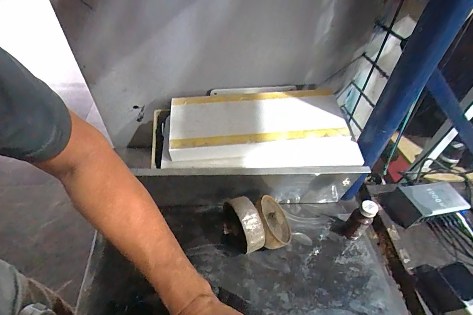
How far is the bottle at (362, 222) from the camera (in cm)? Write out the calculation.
Opposite edges: (374, 202), (346, 237)
True size: about 8.5 cm
Size in pixels = sqrt((374 - 346)^2 + (237 - 202)^2) = 45 px
Focal length: about 270 px
Distance from the camera = focal length * true size / size in pixels = 270 * 8.5 / 45 = 51.0 cm
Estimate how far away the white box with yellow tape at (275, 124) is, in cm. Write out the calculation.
Opposite edges: (164, 129), (349, 128)
True size: about 33.2 cm
Size in pixels = sqrt((349 - 164)^2 + (129 - 128)^2) = 185 px
Distance from the camera = focal length * true size / size in pixels = 270 * 33.2 / 185 = 48.5 cm
